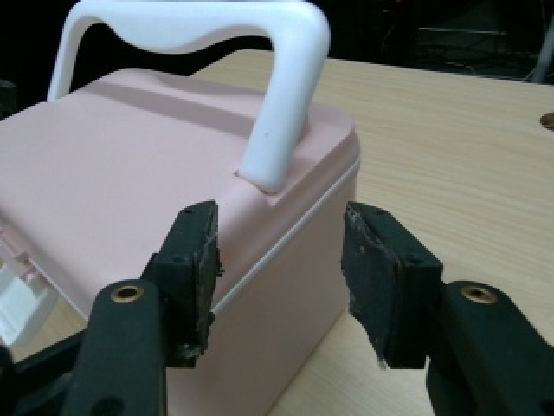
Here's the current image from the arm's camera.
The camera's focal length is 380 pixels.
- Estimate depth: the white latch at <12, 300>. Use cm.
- Around 18.1 cm.
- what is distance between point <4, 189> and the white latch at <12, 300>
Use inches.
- Close to 2.3 in.
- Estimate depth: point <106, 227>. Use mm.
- I'd say 135 mm.
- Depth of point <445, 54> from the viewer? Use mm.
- About 1991 mm.
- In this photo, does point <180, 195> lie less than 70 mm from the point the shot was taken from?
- Nope
